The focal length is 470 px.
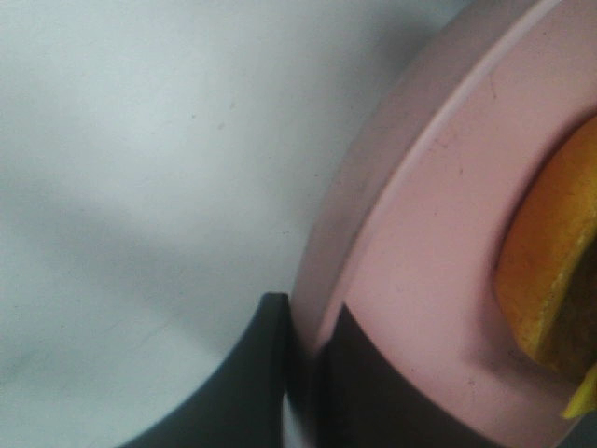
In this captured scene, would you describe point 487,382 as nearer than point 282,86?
Yes

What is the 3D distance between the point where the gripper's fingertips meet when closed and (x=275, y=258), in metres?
0.126

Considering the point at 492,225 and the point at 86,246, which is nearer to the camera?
the point at 492,225

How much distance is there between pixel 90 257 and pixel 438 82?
0.557 feet

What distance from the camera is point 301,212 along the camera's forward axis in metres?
0.241

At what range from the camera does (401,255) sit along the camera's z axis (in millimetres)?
116

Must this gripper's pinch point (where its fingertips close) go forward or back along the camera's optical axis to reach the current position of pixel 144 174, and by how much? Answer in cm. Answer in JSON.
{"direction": "forward", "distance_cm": 7.4}

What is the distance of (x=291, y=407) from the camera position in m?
0.098

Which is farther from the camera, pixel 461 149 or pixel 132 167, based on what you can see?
pixel 132 167

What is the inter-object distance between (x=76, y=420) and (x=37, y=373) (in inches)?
1.42

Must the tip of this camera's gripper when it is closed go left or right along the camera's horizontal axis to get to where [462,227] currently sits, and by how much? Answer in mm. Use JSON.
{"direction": "right", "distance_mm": 43}

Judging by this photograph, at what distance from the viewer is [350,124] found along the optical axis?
234 millimetres

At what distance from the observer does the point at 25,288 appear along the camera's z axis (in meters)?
0.191

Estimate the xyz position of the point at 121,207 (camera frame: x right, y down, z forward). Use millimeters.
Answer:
(-74, 1, 196)

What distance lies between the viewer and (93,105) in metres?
0.176

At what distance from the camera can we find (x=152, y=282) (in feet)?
0.711

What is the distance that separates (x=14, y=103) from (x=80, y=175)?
0.034 meters

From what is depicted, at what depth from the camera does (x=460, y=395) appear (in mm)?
144

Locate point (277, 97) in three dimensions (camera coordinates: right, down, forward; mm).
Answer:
(-9, -49, 209)

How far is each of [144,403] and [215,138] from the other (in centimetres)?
14.4

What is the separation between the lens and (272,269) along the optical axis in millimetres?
248

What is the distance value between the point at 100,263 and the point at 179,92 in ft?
0.264

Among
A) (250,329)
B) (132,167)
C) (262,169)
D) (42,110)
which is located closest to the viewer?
(250,329)

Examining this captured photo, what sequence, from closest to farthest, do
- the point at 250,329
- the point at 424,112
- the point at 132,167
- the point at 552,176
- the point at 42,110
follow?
the point at 424,112 → the point at 250,329 → the point at 552,176 → the point at 42,110 → the point at 132,167

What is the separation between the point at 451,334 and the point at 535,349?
2.3 cm

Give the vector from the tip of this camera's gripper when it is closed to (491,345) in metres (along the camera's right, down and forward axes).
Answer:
(0.059, 0.011, 0.023)

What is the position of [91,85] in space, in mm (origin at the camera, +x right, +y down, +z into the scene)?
(-76, -44, 173)
